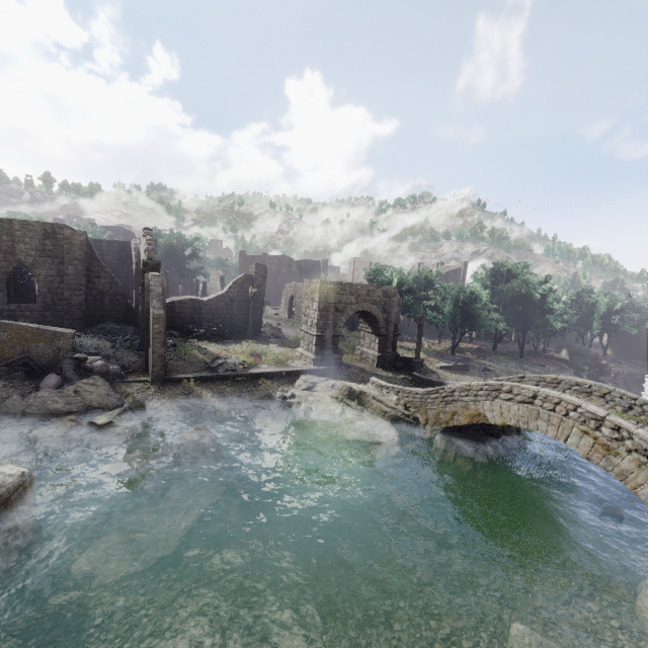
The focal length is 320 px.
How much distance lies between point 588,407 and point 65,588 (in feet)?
53.1

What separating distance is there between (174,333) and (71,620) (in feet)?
68.3

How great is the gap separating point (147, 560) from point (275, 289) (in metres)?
67.5

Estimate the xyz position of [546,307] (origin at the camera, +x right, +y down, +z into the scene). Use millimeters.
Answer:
(29388, -2209, 42844)

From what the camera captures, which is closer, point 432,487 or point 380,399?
point 432,487

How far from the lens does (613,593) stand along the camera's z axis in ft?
30.7

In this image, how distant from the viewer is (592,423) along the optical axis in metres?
11.0

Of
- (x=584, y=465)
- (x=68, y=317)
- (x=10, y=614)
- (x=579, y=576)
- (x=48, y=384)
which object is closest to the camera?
(x=10, y=614)

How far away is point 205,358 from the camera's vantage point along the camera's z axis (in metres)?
21.2

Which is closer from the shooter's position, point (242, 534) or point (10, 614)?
point (10, 614)

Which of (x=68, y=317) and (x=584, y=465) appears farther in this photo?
(x=68, y=317)

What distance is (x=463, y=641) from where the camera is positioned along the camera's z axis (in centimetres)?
778

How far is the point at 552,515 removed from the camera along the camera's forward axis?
12867 mm

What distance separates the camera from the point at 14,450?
1167 cm

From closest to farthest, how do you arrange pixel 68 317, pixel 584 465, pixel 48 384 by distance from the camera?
pixel 48 384 < pixel 584 465 < pixel 68 317

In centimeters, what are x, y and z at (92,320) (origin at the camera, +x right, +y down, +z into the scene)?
(-1754, -27, 2456)

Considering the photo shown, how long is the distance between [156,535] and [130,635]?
265 centimetres

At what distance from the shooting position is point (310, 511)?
11.8m

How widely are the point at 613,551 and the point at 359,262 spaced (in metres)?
59.7

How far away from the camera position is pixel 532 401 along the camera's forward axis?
12.6 m

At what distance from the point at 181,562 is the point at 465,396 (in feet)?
41.2

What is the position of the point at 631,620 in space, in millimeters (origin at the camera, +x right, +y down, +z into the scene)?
(8128, 7834, 8570)

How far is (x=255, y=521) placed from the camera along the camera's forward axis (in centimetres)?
1108
